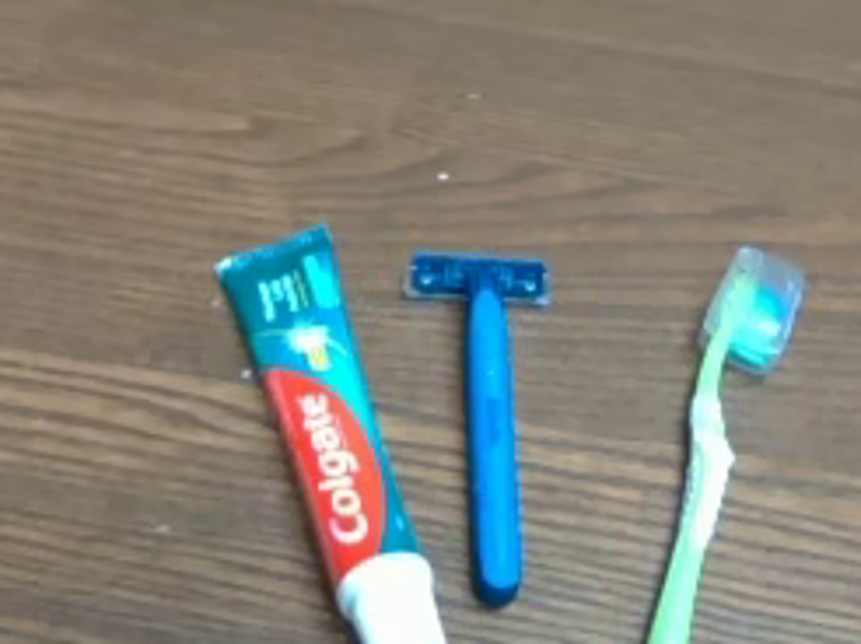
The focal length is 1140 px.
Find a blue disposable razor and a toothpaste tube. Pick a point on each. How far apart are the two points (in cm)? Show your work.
Blue disposable razor: at (491, 278), depth ≈ 33.7 cm
Toothpaste tube: at (281, 278), depth ≈ 31.6 cm
Offset across the image ≈ 5.8 cm
Depth offset = 33.7 - 31.6 = 2.1 cm
Total distance = √(offset across the image² + depth offset²) = √(5.8² + 2.1²) = 6.2 cm
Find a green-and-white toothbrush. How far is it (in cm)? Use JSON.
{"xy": [761, 288], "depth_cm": 34.8}
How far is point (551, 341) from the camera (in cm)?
33.1
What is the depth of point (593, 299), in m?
0.346
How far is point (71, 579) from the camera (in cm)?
25.4
